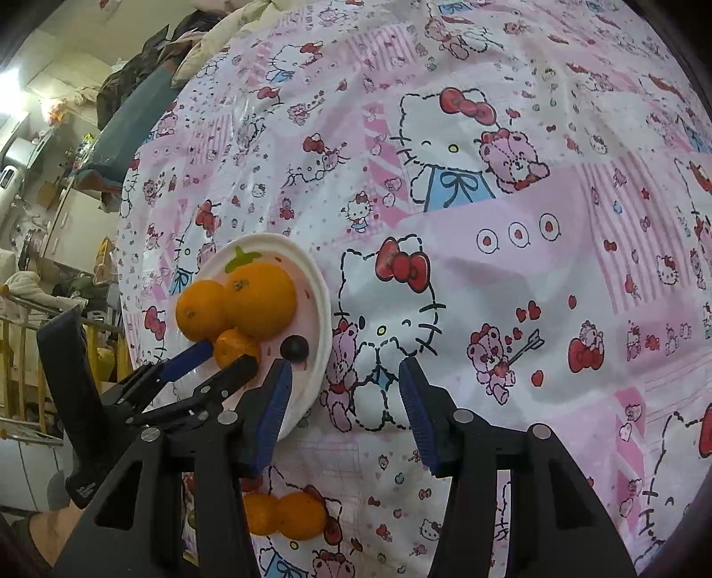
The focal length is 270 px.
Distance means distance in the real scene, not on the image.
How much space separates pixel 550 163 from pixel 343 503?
0.286m

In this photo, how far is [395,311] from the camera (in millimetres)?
180

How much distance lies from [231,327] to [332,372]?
114 millimetres

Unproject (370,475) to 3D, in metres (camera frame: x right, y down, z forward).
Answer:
(0.017, 0.123, 0.160)

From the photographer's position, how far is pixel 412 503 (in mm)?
139

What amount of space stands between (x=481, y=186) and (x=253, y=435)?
0.640 feet

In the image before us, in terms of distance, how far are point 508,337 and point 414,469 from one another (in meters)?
0.103

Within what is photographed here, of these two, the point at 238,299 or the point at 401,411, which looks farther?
the point at 238,299

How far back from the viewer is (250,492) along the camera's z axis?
0.195m

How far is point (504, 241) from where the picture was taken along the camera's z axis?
149mm

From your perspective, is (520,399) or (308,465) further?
(308,465)

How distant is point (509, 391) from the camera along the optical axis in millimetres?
143

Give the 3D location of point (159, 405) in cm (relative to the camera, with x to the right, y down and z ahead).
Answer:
(-23.5, 13.8, 27.0)

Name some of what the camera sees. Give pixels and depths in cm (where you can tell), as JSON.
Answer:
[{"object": "wooden rail", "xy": [6, 348]}, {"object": "small mandarin", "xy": [236, 347], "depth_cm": 21.4}, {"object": "dark grape", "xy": [294, 348], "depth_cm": 20.9}, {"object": "white plate", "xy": [318, 285], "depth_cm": 20.5}]

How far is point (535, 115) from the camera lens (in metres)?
0.141

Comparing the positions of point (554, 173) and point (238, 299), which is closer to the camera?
point (554, 173)

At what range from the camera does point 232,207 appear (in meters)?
0.287

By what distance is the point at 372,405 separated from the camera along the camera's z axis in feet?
0.561
